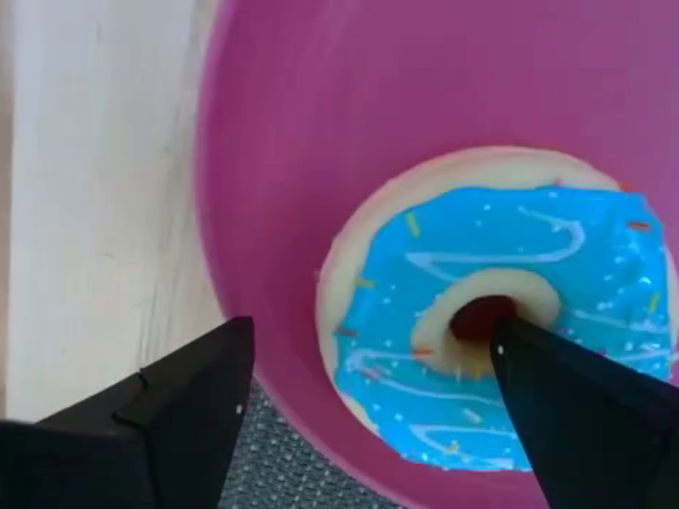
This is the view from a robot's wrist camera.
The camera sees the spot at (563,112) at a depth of 0.109 meters.
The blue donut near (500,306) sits 0.108 meters from the camera.
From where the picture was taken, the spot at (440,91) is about 0.109 meters away.
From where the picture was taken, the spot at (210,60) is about 0.098 meters away.
